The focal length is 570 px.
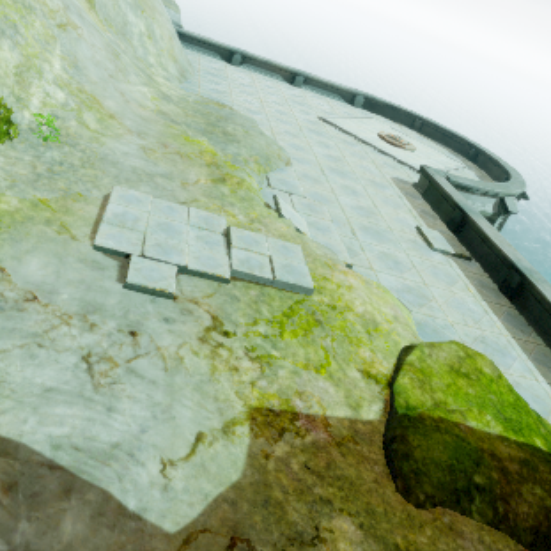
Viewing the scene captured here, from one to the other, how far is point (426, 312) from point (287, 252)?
3906 mm

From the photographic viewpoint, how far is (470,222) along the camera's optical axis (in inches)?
706

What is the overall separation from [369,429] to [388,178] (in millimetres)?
14938

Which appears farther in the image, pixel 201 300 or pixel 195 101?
pixel 195 101

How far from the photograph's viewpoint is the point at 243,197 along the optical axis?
1348 centimetres

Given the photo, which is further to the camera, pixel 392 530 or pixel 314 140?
pixel 314 140

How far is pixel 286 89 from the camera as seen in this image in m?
29.1

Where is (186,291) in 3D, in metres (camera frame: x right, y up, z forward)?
(-1.46, -0.20, 9.38)

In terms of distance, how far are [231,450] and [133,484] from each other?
4.18 ft

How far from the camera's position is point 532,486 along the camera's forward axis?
324 inches

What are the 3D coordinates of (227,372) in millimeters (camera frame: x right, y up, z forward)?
(-677, -1281, 8122)

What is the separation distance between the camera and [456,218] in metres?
18.7

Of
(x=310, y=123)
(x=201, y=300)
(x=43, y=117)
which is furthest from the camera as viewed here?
(x=310, y=123)

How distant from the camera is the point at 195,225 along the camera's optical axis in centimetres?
1107

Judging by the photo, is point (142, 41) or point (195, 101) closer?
point (195, 101)

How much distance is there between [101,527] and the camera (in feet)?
18.4

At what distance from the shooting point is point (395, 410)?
8.59 m

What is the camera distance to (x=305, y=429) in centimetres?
779

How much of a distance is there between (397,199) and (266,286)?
1073 centimetres

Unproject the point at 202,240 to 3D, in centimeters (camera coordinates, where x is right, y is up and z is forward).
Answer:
(-139, 74, 1075)

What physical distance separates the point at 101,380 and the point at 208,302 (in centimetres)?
258

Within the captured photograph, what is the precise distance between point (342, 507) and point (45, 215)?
258 inches

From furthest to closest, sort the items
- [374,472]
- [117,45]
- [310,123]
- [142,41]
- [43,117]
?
[310,123], [142,41], [117,45], [43,117], [374,472]
